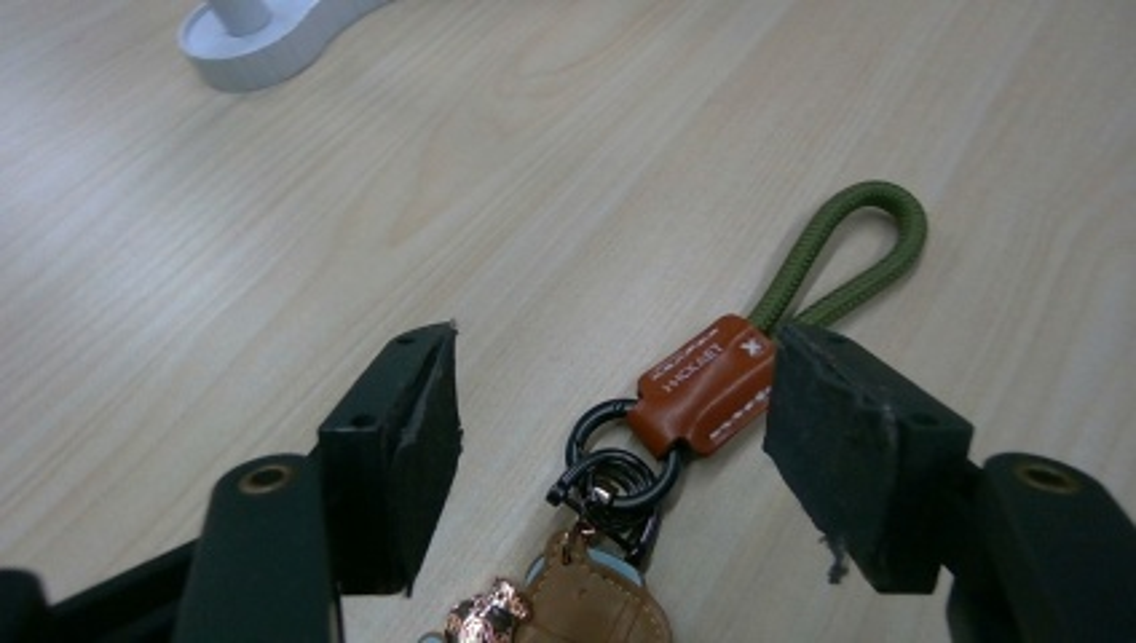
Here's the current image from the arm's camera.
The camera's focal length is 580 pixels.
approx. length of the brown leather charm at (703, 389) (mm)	38
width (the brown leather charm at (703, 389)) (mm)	22
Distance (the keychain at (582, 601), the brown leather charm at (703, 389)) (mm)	53
